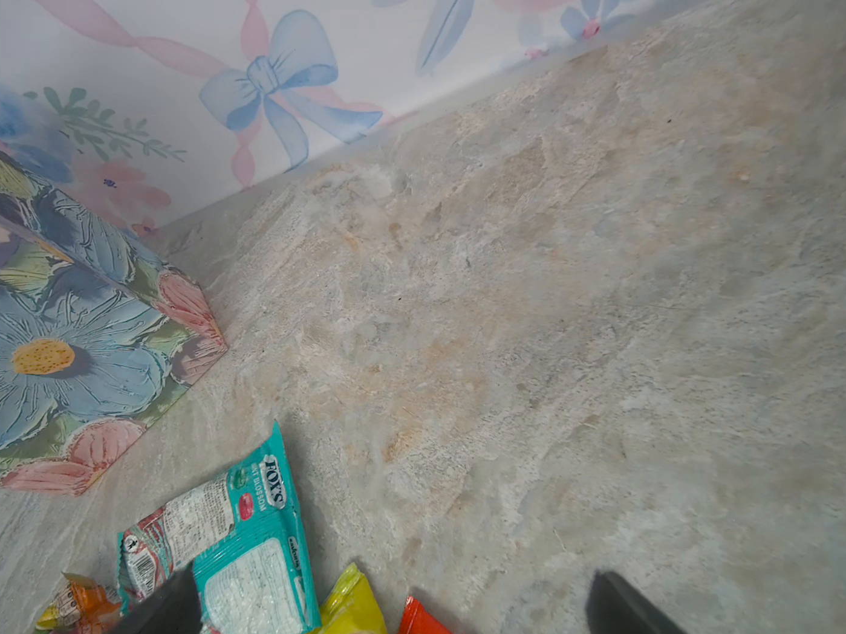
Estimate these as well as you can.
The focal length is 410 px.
the teal packet at pixel (231, 524) forward distance from tips along the tool axis ... 0.151 metres.
L/R offset from the jaws to the teal packet at pixel (231, 524) ... 0.115 metres to the left.
